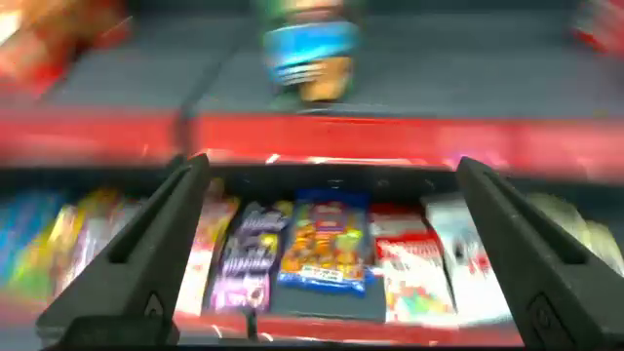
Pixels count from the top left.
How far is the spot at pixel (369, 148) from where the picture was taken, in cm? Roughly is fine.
28
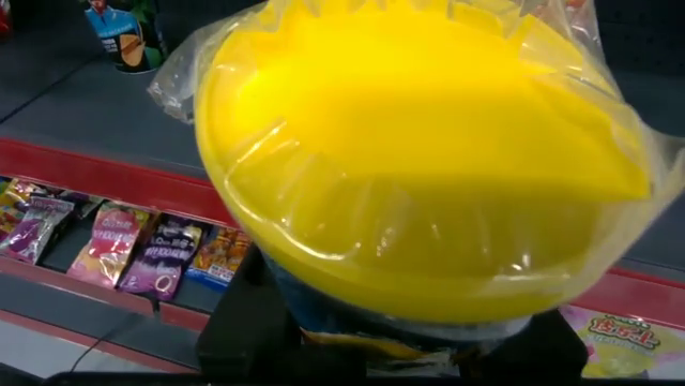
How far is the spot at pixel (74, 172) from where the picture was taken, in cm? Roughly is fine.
33
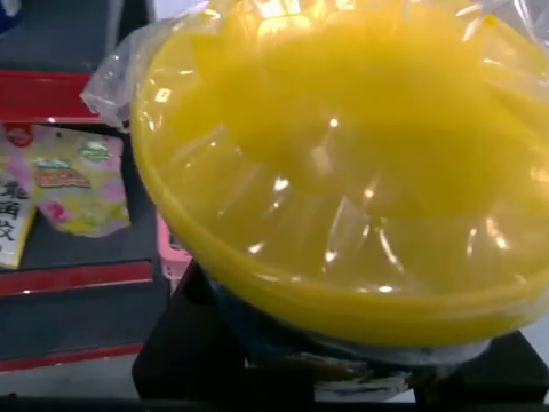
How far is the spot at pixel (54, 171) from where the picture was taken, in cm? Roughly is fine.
56
